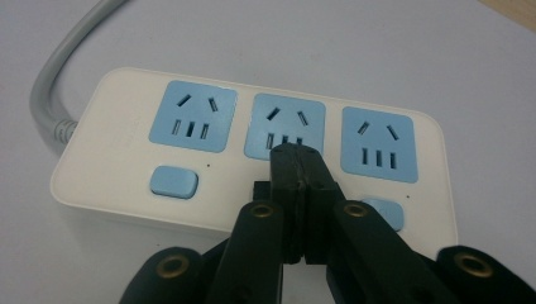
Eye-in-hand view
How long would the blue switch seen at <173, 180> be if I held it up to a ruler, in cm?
1.8 cm
